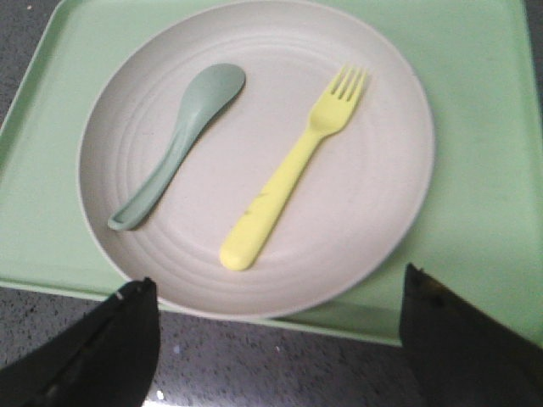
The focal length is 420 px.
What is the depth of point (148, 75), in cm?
30.9
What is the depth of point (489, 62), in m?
0.29
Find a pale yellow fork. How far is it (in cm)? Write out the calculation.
Position in the image: (288, 182)
Edge pixels: (227, 268), (361, 69)
Size in the image = √((361 - 227)² + (268 - 69)²) = 240 px
Physical size ≈ 16.5 cm
Depth = focal length · physical size / size in the image = 420 · 16.5 / 240 = 28.9 cm
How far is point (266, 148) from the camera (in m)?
0.29
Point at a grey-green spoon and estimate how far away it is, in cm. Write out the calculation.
Position in the image: (179, 145)
Edge pixels: (110, 227), (232, 64)
Size in the image = √((232 - 110)² + (227 - 64)²) = 204 px
Physical size ≈ 14.3 cm
Depth = focal length · physical size / size in the image = 420 · 14.3 / 204 = 29.4 cm
